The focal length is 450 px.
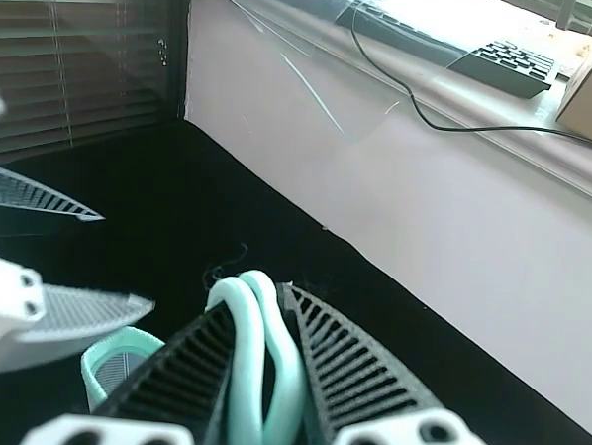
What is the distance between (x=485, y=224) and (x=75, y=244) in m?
0.475

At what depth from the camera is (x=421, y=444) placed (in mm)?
72

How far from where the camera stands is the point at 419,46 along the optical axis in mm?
423

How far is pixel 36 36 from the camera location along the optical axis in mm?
615

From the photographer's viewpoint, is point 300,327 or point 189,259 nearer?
point 300,327

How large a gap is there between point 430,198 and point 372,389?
43.1 centimetres

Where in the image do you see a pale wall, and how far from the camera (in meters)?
[454, 215], 0.478 meters

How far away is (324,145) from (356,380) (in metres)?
0.517

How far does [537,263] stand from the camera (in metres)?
0.432

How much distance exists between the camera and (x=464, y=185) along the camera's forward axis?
1.490 feet

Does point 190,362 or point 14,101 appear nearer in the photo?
point 190,362

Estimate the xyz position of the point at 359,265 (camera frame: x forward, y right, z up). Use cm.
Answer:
(62.4, 9.0, -6.0)

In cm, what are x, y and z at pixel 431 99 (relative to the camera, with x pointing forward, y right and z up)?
(41.1, 12.5, 11.3)

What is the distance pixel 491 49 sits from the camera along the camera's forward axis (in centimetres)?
41.3

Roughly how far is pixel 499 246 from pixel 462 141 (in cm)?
11.6

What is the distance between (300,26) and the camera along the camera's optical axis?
1.600 ft

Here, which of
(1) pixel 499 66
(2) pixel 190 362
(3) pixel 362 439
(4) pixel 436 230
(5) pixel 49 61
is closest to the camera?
(3) pixel 362 439

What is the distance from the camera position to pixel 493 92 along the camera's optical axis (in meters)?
0.398
